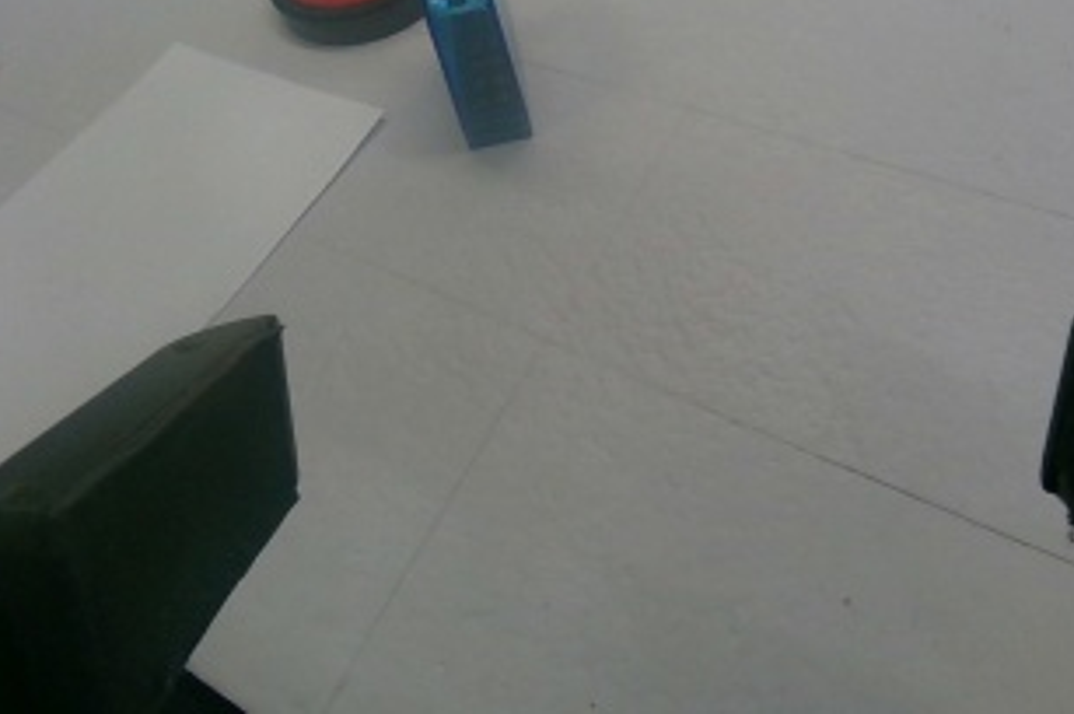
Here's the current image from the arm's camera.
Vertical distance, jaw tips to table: 3 inches
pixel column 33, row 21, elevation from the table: 0 inches
